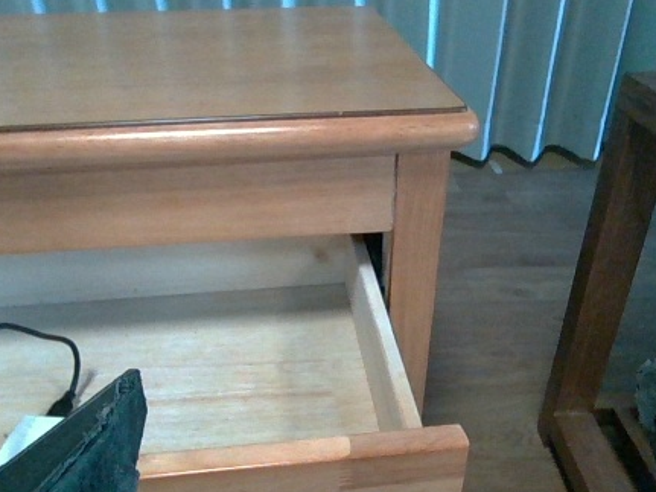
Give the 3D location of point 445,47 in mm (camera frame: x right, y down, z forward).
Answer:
(260, -438, 1338)

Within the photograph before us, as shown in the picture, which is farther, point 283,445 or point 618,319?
point 618,319

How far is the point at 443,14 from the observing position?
4.269 feet

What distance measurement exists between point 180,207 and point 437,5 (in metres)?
1.064

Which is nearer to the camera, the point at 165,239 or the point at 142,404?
the point at 142,404

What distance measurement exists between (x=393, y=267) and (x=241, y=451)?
21.3 cm

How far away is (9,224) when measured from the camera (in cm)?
39.7

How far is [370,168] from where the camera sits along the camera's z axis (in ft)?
1.324

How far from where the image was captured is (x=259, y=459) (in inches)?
10.55

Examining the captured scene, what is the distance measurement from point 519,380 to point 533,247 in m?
0.359

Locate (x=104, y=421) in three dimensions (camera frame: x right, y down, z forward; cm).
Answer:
(-3.1, 2.4, 8.4)

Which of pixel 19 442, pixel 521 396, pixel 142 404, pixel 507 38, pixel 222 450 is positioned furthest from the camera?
pixel 507 38

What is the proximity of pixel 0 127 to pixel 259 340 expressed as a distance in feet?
0.788

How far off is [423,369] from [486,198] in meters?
0.847

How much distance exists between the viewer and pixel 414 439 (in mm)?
274

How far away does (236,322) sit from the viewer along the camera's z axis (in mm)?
509

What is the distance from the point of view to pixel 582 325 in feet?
2.162

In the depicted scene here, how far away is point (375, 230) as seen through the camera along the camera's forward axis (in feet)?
1.415

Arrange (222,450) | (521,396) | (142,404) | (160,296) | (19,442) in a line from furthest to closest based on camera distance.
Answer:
(521,396) > (160,296) > (19,442) > (222,450) > (142,404)

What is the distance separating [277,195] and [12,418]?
24.4 centimetres

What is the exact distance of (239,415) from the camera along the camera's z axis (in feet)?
1.391

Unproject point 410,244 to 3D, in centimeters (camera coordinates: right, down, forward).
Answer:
(6.0, -0.1, 44.1)

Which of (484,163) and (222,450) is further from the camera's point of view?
(484,163)
